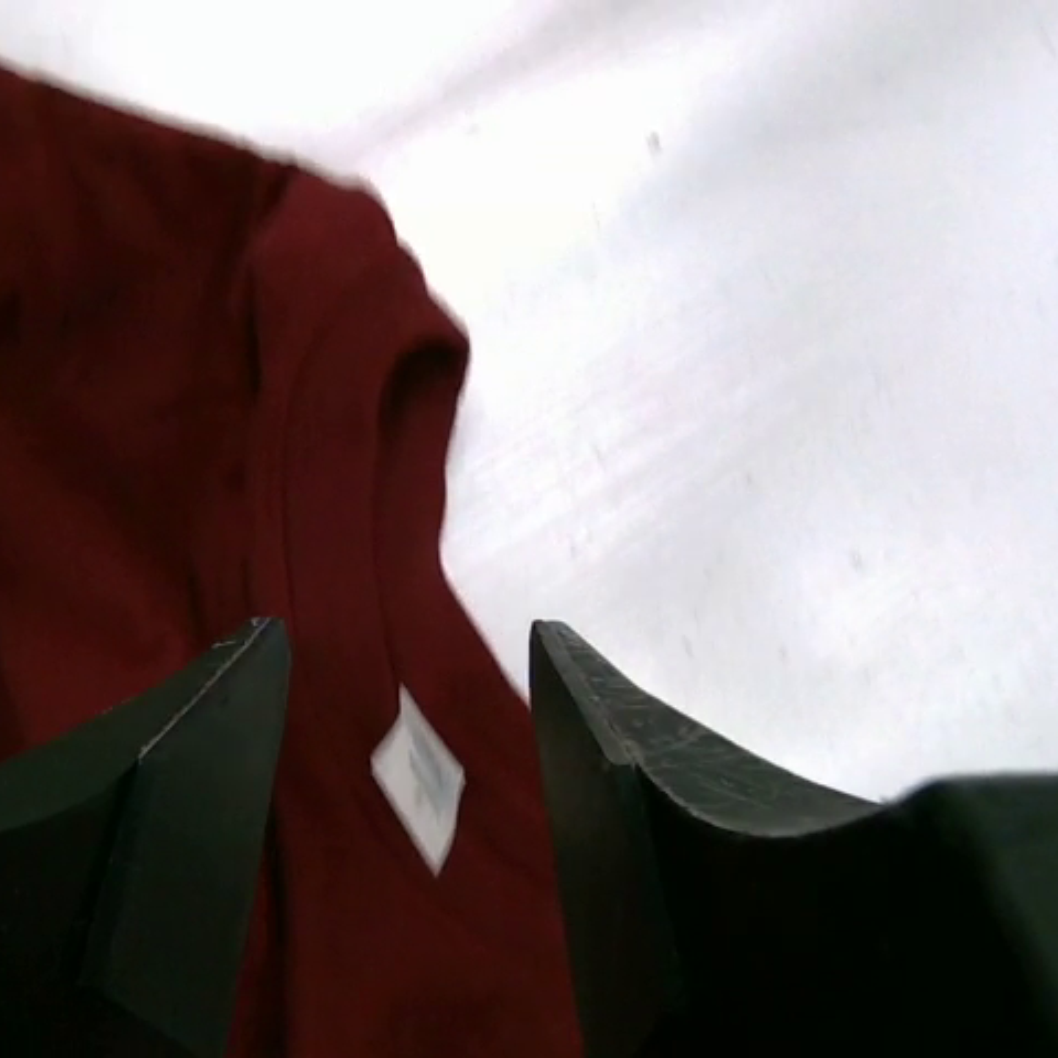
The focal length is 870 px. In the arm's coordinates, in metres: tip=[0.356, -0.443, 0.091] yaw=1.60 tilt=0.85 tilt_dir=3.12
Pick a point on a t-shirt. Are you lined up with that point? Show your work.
T-shirt: at (93, 380)
Spot straight below the gripper: (399, 596)
Gap right in the picture ≈ -0.073 m
Gap up in the picture ≈ 0.053 m
Picture right, in the arm's axes = (cos(yaw), sin(yaw)) = (cos(1.60), sin(1.60)) = (-0.029, 1.000)
Picture up, in the arm's axes = (-sin(yaw), cos(yaw)) = (-1.000, -0.029)
Move = gap right · picture right + gap up · picture up = -0.073 · (-0.029, 1.000) + 0.053 · (-1.000, -0.029) = (-0.051, -0.075) m
New position = tip + move = (0.356, -0.443) + (-0.051, -0.075) = (0.305, -0.518) m
Length of the move = √((-0.051)² + (-0.075)²) = 0.091 m
Lined up (within 0.02 m)? 0.091 ≥ 0.02, so no
